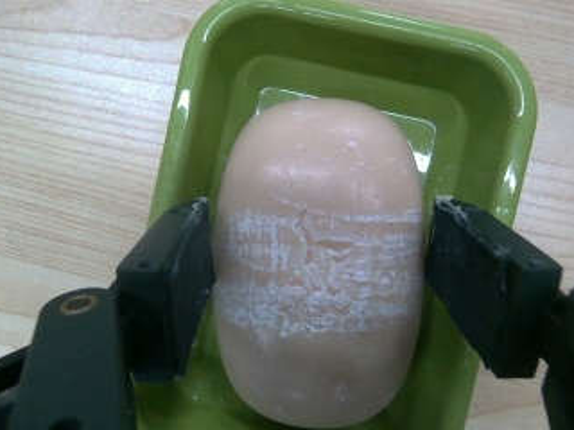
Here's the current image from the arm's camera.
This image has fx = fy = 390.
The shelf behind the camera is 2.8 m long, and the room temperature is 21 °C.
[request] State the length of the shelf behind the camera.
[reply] 2.8 m
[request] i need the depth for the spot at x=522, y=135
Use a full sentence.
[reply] In camera coordinates, the spot at x=522, y=135 has a depth of 9.5cm.
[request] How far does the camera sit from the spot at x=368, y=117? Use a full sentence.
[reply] In this image, the depth of the spot at x=368, y=117 is roughly 8.4cm.
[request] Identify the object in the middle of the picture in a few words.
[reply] a bar of soap
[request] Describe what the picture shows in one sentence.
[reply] A pinkish-beige bar of soap with a cracked, whitish band across its middle sits in a green dish on a light wood-grain surface, between two dark gripper fingers.
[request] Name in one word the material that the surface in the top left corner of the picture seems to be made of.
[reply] Wood
